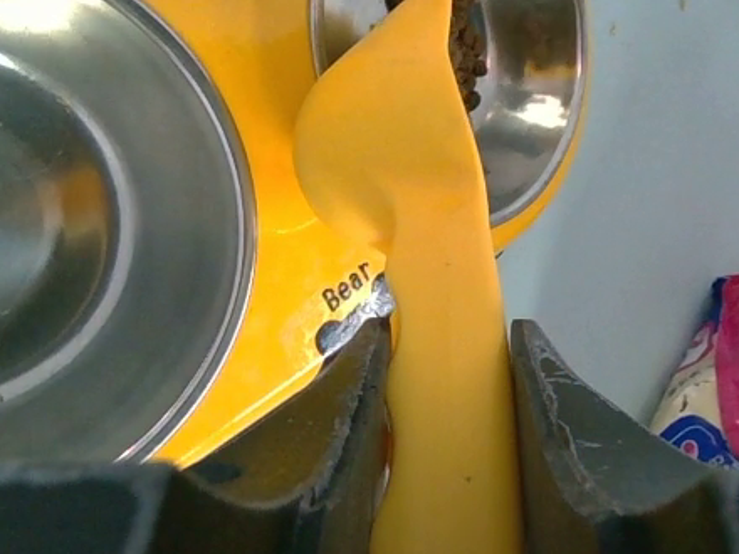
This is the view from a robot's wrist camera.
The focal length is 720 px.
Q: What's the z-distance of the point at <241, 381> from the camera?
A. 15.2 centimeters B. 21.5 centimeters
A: B
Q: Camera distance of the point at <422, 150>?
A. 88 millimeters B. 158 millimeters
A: B
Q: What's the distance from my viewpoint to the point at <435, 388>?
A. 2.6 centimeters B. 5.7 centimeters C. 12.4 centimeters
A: C
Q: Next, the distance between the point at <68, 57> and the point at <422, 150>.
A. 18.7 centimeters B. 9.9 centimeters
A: B
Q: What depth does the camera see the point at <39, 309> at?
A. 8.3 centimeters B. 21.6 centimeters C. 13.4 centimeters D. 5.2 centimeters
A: B
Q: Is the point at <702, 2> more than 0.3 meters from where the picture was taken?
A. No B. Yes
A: B
